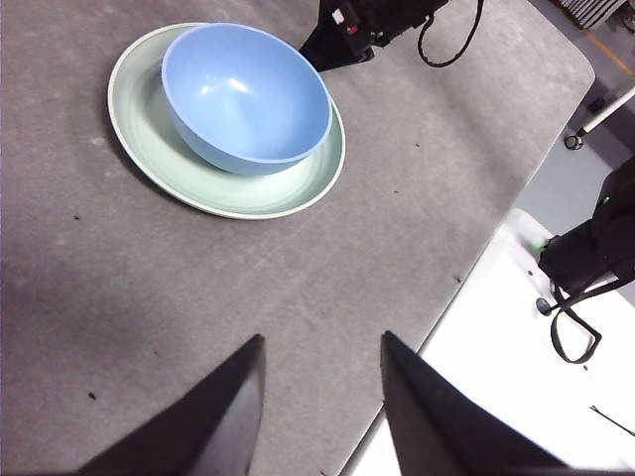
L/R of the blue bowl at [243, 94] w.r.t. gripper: left
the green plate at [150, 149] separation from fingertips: 28.7 cm
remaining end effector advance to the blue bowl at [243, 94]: 33.8 cm
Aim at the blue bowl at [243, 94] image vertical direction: up
